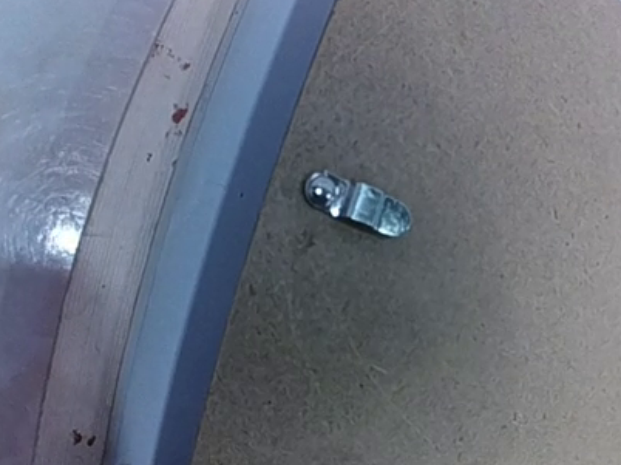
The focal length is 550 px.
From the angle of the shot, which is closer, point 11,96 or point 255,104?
point 11,96

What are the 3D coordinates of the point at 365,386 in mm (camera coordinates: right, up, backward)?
(13, -38, -129)

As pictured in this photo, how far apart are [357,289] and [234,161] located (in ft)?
0.154

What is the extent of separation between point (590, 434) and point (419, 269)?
0.099 m

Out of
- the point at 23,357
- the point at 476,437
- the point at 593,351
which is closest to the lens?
the point at 23,357

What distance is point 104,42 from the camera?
0.444ft

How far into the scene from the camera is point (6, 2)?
12.3 cm

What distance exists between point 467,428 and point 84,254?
111 mm

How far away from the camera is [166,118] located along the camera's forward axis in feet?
0.402

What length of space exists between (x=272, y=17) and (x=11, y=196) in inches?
3.44

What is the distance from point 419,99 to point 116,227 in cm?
8.7

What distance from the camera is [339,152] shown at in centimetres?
13.3

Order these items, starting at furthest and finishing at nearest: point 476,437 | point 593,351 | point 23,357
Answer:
1. point 593,351
2. point 476,437
3. point 23,357

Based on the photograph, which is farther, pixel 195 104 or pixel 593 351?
pixel 593 351

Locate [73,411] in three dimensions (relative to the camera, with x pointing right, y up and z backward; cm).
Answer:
(-5.2, -3.8, -10.7)

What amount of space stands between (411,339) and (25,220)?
4.03 inches

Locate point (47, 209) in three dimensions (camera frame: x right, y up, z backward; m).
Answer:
(-0.066, 0.006, -0.125)

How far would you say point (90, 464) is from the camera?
0.355 ft

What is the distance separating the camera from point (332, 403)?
0.410 ft

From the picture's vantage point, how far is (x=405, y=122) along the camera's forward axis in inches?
5.66

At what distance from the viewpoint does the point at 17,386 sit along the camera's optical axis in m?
0.117

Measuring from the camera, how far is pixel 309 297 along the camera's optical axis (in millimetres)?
125
